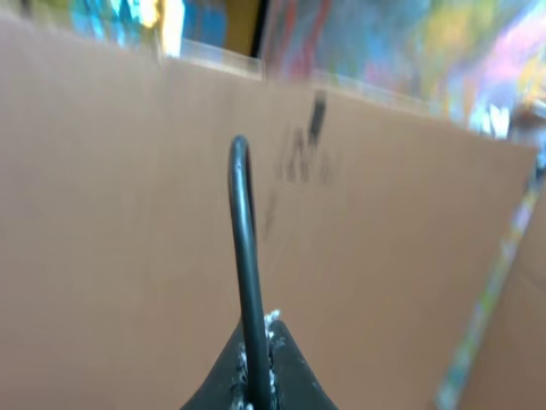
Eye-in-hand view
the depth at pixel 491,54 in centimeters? Approximately 141.0cm.
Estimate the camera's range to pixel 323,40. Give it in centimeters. Approximately 160.0cm.
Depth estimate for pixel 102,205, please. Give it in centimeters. Approximately 37.4cm.
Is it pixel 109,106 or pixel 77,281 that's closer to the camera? Pixel 109,106.
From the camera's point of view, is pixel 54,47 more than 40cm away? No.
